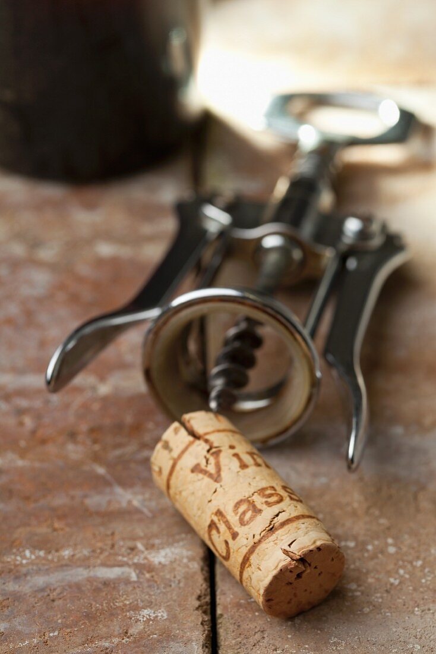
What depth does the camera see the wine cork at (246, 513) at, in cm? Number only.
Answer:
21
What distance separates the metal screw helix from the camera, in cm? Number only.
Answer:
24
